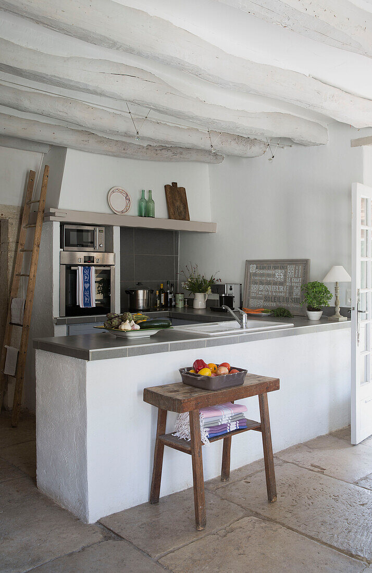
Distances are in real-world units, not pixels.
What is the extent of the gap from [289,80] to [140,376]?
86.4 inches

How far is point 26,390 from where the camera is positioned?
195 inches

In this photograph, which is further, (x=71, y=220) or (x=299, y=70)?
(x=71, y=220)

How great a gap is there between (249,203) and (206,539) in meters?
3.75

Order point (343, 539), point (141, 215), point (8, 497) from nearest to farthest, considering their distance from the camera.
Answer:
point (343, 539) < point (8, 497) < point (141, 215)

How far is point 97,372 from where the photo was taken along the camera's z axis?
2650 millimetres

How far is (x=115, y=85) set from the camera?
3.27 m

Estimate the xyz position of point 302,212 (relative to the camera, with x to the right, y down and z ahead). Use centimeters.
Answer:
(117, -75, 482)

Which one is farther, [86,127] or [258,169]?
[258,169]

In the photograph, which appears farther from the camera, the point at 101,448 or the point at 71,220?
the point at 71,220

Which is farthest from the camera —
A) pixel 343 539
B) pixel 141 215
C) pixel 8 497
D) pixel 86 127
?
pixel 141 215

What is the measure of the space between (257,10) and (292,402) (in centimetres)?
274

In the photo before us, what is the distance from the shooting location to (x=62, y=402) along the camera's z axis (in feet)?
9.16

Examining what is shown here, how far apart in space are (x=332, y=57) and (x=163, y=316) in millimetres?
3145

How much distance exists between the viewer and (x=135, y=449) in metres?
2.82

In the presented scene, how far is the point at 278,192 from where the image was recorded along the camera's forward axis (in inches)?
199

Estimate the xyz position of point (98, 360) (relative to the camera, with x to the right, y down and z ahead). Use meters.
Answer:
(-0.48, 0.41, 2.65)

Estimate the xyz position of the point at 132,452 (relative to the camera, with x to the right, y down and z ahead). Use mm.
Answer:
(-312, 973, 2809)

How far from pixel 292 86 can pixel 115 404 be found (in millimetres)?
2390

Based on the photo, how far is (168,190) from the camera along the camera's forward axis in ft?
18.0

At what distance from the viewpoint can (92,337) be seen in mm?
3145

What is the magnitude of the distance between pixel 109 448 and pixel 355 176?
3.23m

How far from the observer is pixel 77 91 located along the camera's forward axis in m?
3.70
